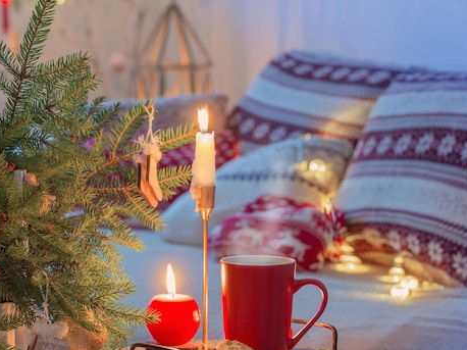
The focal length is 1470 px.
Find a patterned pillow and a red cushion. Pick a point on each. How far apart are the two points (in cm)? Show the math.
Patterned pillow: at (261, 182), depth ≈ 335.0 cm
Red cushion: at (277, 232), depth ≈ 304.6 cm
Gap across the image ≈ 11.2 cm
Depth gap = 335.0 − 304.6 = 30.4 cm
Straight-line distance = √(gap across the image² + depth gap²) = √(11.2² + 30.4²) = 32.4 cm
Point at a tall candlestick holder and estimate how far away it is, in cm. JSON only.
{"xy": [204, 214], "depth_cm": 189.0}
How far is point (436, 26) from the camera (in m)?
3.82
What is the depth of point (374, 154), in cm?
318.9
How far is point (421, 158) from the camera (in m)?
3.04
